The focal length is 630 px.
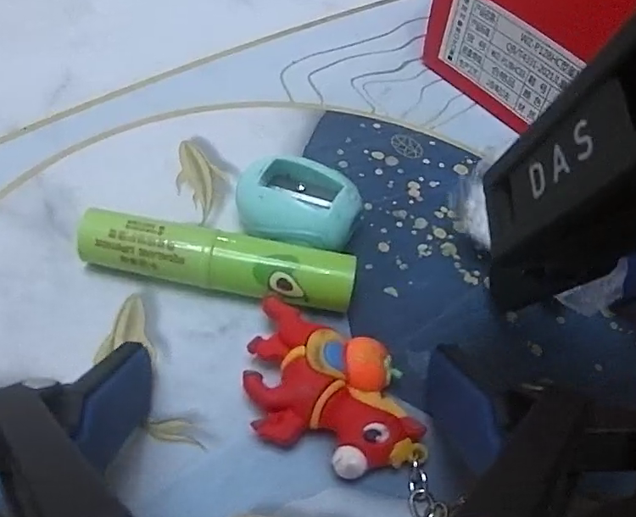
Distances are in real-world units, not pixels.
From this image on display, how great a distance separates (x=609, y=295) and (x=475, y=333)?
0.044 metres

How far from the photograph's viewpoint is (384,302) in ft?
0.622

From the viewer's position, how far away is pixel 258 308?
183 mm

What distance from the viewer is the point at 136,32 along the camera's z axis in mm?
264

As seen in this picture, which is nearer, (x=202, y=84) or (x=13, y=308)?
(x=13, y=308)

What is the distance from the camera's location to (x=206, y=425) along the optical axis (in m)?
0.159

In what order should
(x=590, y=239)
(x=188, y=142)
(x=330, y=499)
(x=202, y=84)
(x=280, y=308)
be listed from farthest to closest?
(x=202, y=84) > (x=188, y=142) > (x=280, y=308) > (x=330, y=499) > (x=590, y=239)

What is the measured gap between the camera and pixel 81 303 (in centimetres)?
17.6

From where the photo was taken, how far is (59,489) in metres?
0.068

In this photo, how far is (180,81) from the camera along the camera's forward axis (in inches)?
9.60

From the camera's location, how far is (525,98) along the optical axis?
23.5 cm

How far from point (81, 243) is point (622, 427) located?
147 millimetres

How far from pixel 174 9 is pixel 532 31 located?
0.165 m

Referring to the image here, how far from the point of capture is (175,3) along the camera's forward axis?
0.924 feet

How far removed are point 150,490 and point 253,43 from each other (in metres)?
0.195

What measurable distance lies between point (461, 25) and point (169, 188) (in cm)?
13.4

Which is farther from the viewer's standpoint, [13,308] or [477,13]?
[477,13]

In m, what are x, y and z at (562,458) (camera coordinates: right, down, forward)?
(0.033, 0.027, 0.078)

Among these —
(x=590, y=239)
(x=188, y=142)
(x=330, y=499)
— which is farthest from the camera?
(x=188, y=142)

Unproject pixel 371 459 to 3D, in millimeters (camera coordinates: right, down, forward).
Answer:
(13, 49, 150)

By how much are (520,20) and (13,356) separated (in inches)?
8.15

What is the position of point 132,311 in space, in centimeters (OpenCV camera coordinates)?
(-5.3, 1.6, 17.7)

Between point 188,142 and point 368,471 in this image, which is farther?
point 188,142
